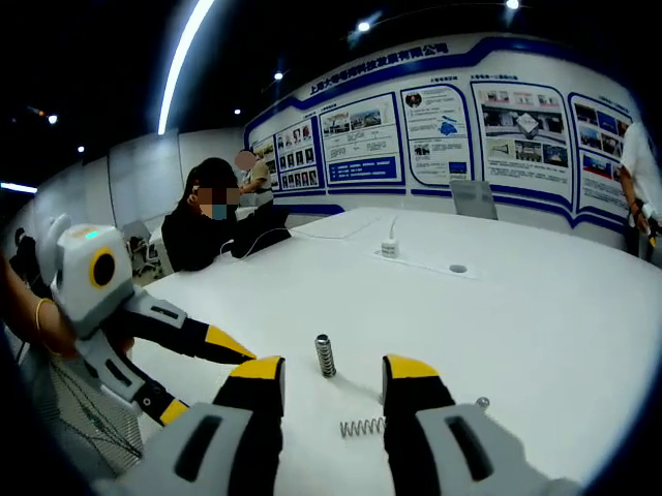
Judging by eye, pixel 291,297 is 1.3ft from the camera.
The distance from pixel 291,297 to pixel 377,79 is 8.4ft.
The estimated depth of pixel 280,155 from the camera is 11.2ft.
Relative to the camera, pixel 338,338 sits at a depth of 0.9ft.
Pixel 338,338 and pixel 203,142 sit about 16.4ft from each other.
